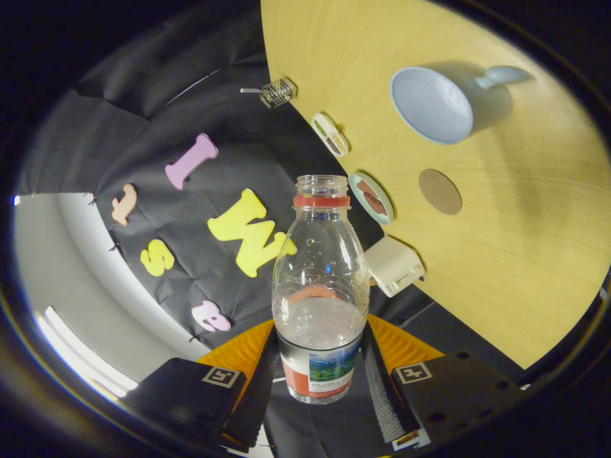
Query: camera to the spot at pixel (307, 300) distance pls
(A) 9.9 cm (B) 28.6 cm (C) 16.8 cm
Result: A
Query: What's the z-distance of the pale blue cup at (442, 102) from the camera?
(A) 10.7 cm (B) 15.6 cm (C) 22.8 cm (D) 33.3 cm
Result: A
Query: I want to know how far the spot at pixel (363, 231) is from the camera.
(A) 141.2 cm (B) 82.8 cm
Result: B
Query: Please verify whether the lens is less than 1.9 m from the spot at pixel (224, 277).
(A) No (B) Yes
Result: B
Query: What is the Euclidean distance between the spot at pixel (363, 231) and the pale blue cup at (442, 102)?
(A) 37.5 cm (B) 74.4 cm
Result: B
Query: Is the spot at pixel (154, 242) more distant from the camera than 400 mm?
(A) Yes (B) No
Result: A
